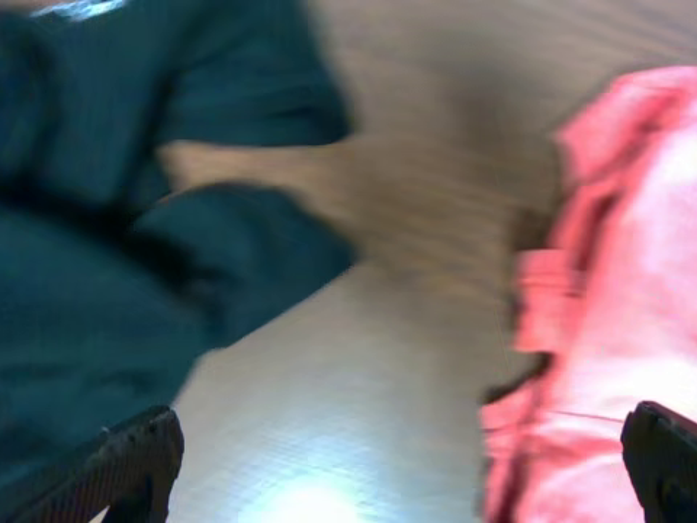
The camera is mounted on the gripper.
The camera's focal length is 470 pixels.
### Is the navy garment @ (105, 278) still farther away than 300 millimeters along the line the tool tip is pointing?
no

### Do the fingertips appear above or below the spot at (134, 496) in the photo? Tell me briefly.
In the photo, the fingertips are above the spot at (134, 496).

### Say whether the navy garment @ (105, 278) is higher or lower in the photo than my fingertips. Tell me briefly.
In the photo, the navy garment @ (105, 278) appears higher than the fingertips.

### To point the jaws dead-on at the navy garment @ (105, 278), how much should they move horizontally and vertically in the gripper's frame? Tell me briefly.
Go 147 millimeters left and 37 millimeters down.

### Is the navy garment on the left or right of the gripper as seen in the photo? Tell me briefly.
Left, that's it.

